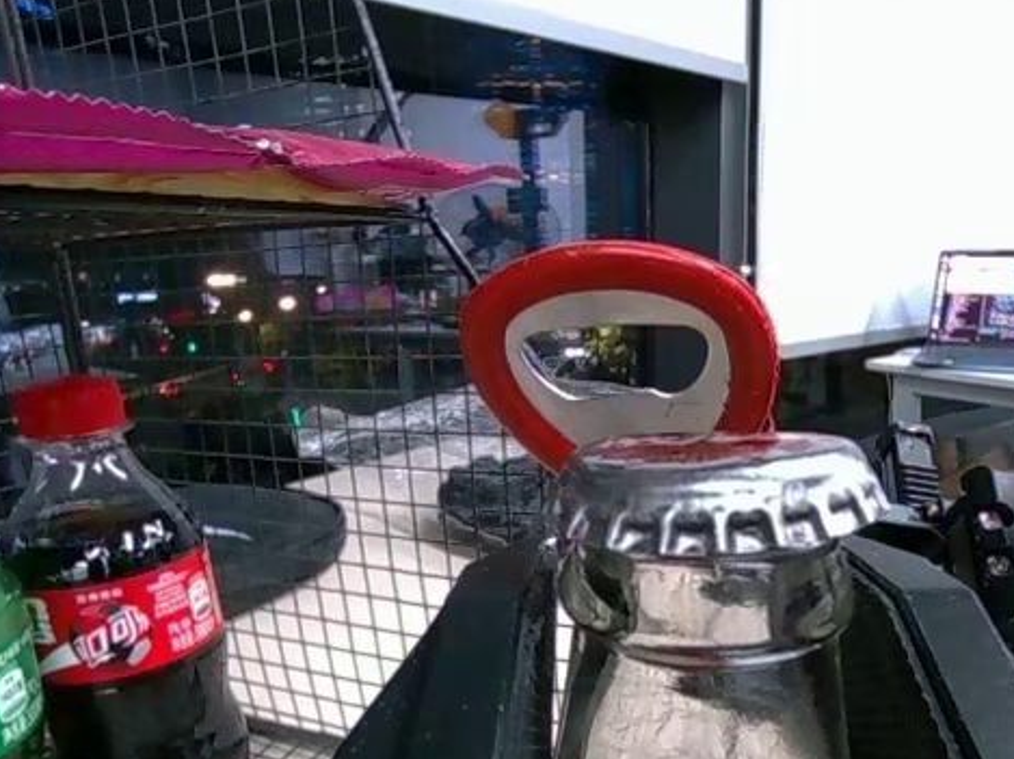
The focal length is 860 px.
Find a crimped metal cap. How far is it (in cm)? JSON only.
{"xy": [785, 491], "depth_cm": 7.2}
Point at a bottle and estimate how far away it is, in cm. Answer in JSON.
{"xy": [107, 556], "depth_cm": 25.9}
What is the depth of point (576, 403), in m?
0.12
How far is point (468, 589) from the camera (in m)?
0.08
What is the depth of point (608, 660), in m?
0.08
